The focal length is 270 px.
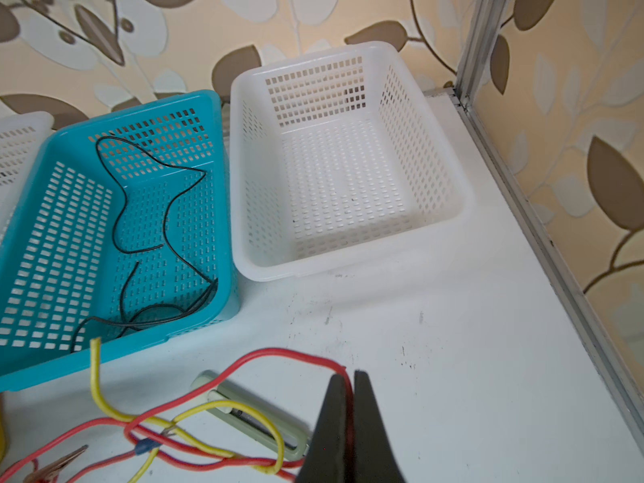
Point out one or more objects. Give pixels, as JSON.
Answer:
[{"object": "red strand", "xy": [283, 351]}, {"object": "black cable", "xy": [159, 230]}]

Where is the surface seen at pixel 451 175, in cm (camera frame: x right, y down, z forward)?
(14.7, -7.0, 29.0)

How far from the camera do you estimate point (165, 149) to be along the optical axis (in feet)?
1.57

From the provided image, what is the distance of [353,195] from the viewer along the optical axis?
1.373 ft

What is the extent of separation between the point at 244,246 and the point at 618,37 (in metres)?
0.44

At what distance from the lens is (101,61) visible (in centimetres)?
45.7

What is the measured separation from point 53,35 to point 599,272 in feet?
2.67

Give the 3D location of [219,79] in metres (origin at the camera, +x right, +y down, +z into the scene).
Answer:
(-0.177, -0.268, 0.490)

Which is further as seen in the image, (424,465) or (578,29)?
(578,29)

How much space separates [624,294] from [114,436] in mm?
608

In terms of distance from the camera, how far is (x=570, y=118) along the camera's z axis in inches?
12.55

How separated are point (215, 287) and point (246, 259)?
0.449 ft

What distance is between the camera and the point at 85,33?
1.394 feet

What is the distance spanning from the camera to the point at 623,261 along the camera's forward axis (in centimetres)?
28.2

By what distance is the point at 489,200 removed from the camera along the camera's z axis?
378 millimetres

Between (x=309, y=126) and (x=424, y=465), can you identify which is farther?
(x=309, y=126)

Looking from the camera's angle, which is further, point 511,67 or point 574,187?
point 511,67

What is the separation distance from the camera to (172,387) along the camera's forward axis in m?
0.35
